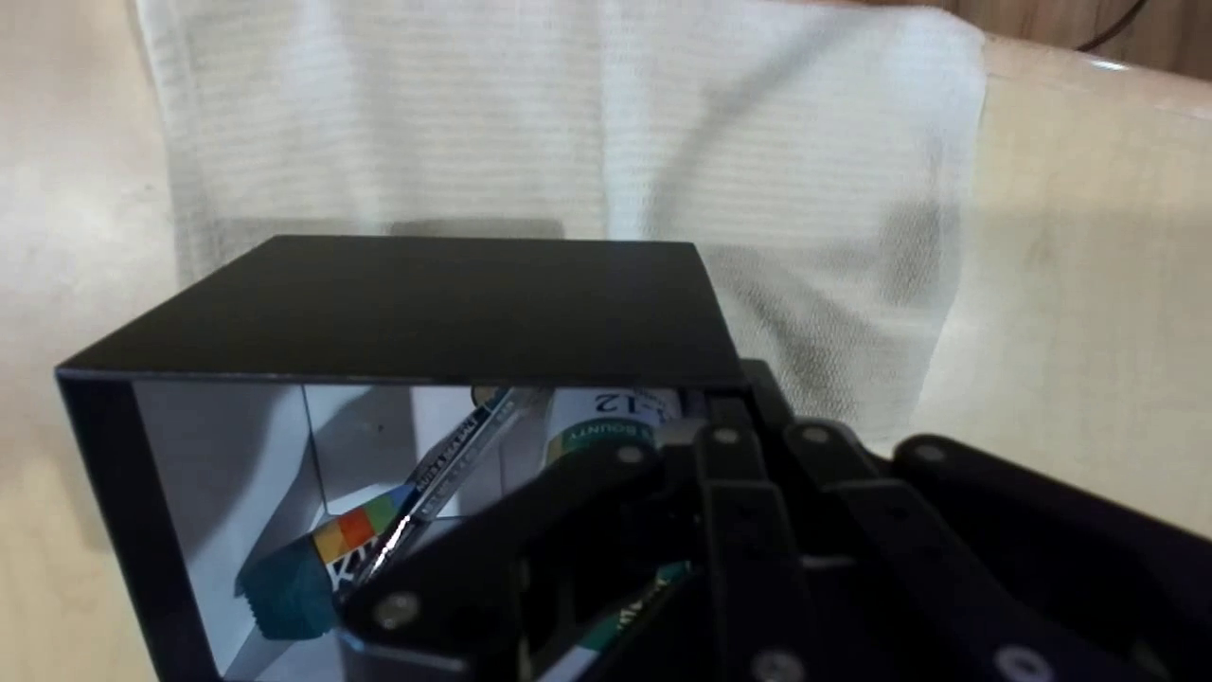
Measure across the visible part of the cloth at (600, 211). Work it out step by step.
Physical span ≈ 34.9 cm
Edges: (171, 191), (960, 229)
Apparent span = sqrt((960 - 171)^2 + (229 - 191)^2) = 790 px
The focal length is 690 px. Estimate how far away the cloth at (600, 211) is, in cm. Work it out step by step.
Distance = focal length * physical span / apparent span = 690 * 34.9 / 790 = 30.5 cm
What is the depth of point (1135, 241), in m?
0.36
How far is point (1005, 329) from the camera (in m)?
0.36
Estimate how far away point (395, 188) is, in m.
0.29
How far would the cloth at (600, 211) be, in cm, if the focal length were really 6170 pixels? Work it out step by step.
Distance = focal length * physical span / apparent span = 6170 * 34.9 / 790 = 272.6 cm
